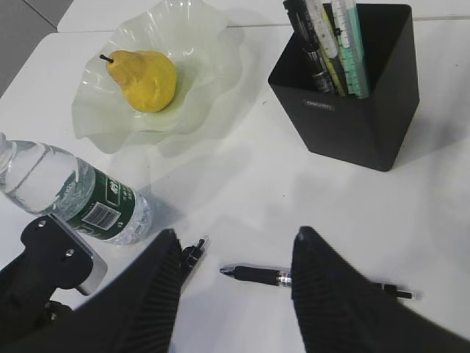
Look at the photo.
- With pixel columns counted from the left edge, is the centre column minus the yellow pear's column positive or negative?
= positive
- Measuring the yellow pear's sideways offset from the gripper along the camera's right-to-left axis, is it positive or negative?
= positive
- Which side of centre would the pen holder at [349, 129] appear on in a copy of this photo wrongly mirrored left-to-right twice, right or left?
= right
